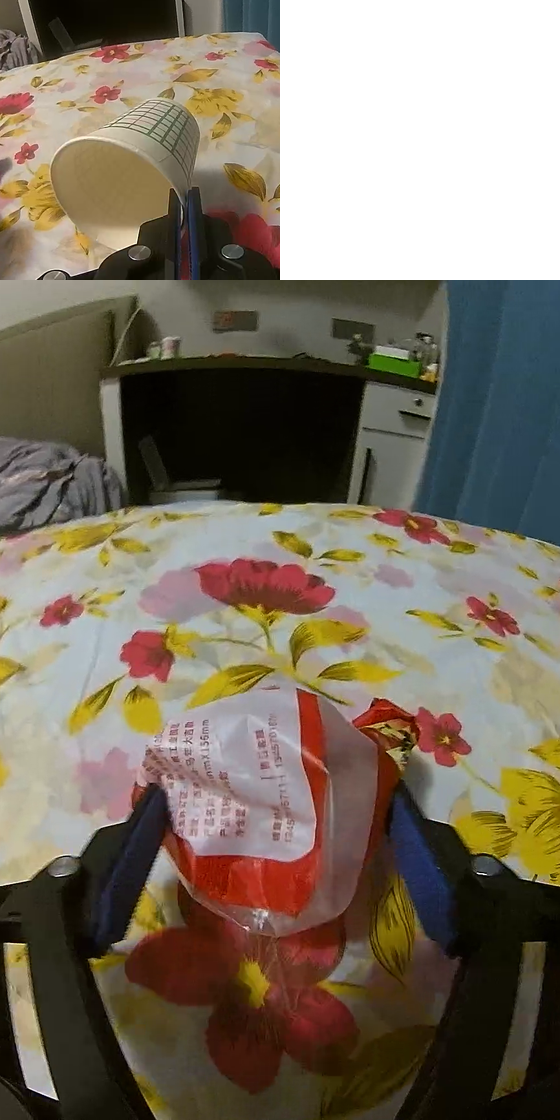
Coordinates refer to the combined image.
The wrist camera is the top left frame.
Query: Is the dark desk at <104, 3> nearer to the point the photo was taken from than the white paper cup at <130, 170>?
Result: no
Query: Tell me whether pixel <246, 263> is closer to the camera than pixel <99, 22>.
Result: yes
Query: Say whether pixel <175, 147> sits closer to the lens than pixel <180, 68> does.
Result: yes
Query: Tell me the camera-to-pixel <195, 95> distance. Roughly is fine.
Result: 12 in
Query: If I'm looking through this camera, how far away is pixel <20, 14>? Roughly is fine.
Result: 51 in
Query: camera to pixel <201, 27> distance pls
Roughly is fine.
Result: 46 in
